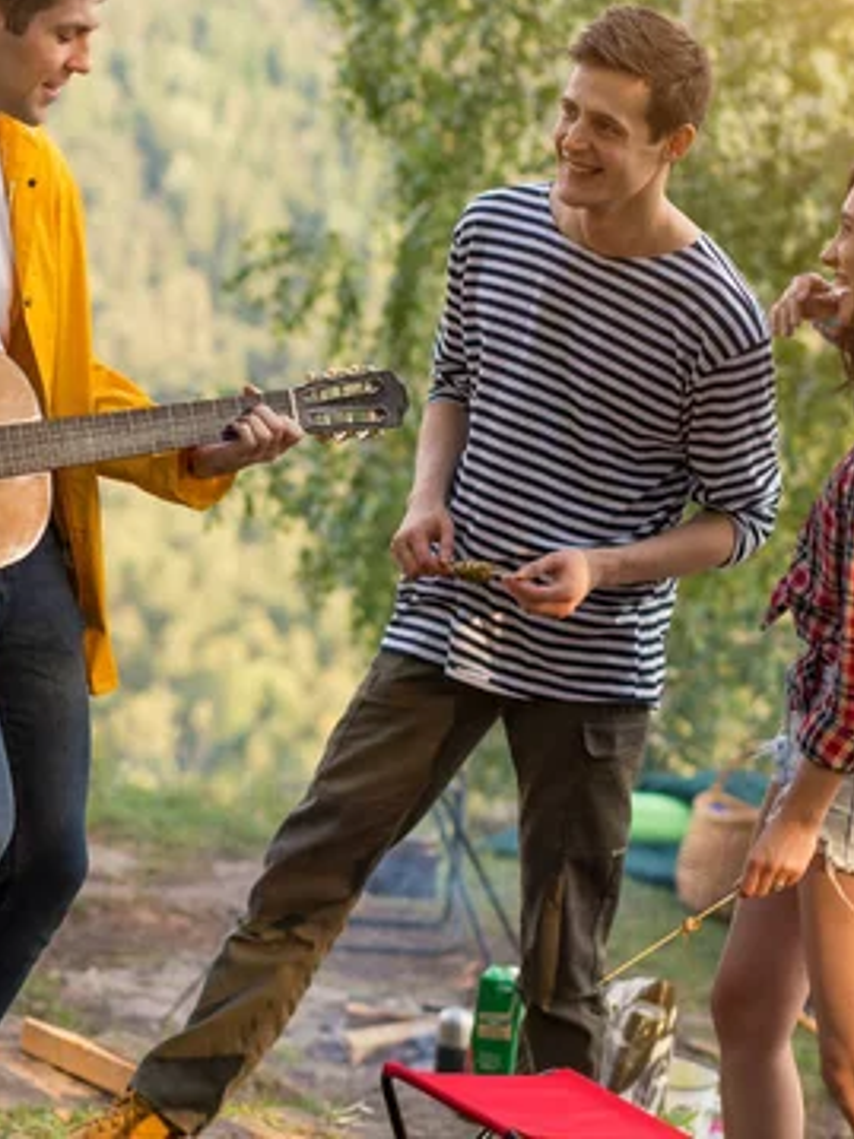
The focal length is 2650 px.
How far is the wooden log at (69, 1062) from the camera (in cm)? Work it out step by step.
Edge pixels: (20, 1029), (128, 1083)
Physical size ≈ 25.5 cm
Apparent size = sqrt((128 - 20)^2 + (1083 - 1029)^2) = 121 px
Depth = focal length * physical size / apparent size = 2650 * 25.5 / 121 = 558.5 cm
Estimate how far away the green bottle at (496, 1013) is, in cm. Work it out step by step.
Edge pixels: (501, 965), (491, 1074)
Physical size ≈ 21.8 cm
Apparent size = sqrt((501 - 491)^2 + (1074 - 965)^2) = 109 px
Depth = focal length * physical size / apparent size = 2650 * 21.8 / 109 = 530.0 cm
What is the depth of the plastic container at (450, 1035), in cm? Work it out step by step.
Edge pixels: (456, 1006), (449, 1072)
Physical size ≈ 16.0 cm
Apparent size = sqrt((456 - 449)^2 + (1072 - 1006)^2) = 66 px
Depth = focal length * physical size / apparent size = 2650 * 16.0 / 66 = 642.4 cm
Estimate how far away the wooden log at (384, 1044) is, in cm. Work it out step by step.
Edge pixels: (345, 1046), (436, 1028)
Physical size ≈ 24.9 cm
Apparent size = sqrt((436 - 345)^2 + (1046 - 1028)^2) = 93 px
Depth = focal length * physical size / apparent size = 2650 * 24.9 / 93 = 709.5 cm
